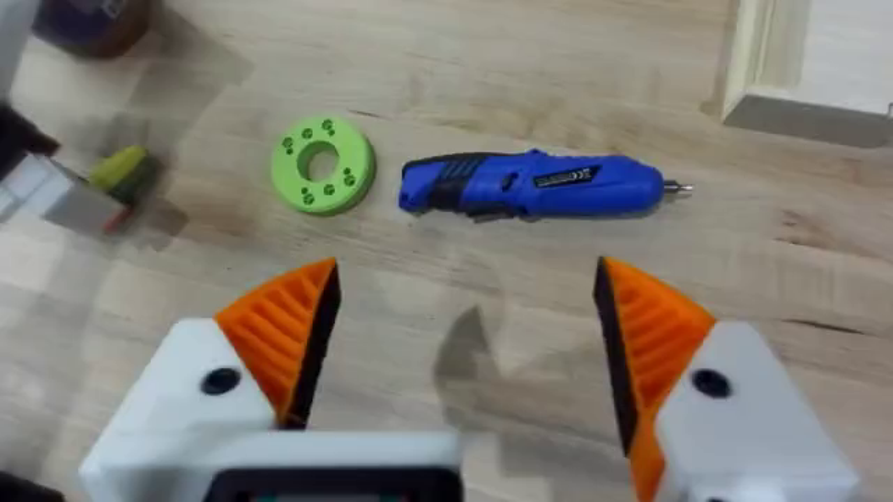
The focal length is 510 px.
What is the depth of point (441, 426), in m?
0.399
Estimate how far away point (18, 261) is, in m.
0.482
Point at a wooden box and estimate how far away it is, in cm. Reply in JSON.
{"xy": [816, 57], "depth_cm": 37.0}
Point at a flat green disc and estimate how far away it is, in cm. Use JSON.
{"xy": [324, 166], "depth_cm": 45.7}
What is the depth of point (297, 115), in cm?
47.5
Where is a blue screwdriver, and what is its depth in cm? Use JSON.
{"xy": [530, 184], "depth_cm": 38.7}
